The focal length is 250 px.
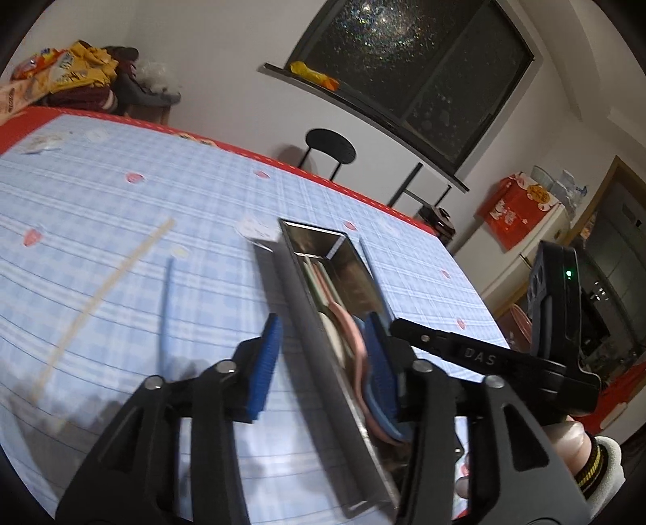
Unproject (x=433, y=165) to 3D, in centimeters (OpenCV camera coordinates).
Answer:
(70.9, -60.1, 140.6)

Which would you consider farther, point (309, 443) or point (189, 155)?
point (189, 155)

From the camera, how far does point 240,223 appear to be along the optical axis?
28.8cm

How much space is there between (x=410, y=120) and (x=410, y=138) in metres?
0.120

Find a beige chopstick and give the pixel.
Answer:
(101, 295)

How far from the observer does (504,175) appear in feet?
5.024

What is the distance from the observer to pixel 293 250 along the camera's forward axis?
0.760 feet

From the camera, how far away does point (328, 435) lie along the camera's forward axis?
155 mm

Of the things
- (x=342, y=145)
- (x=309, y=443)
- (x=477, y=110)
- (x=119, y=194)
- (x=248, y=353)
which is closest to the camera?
(x=248, y=353)

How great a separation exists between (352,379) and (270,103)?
3.884ft

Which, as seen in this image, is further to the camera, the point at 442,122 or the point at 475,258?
the point at 475,258

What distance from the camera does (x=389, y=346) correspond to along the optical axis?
8.6cm

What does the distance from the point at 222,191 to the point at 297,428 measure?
0.299 m

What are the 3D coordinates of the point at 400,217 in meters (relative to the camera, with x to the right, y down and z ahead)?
(0.210, -0.115, 0.651)

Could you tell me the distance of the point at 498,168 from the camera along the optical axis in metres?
1.483

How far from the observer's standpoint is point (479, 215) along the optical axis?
172.6 centimetres

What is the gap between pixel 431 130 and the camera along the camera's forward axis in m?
1.370

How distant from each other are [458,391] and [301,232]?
0.783ft
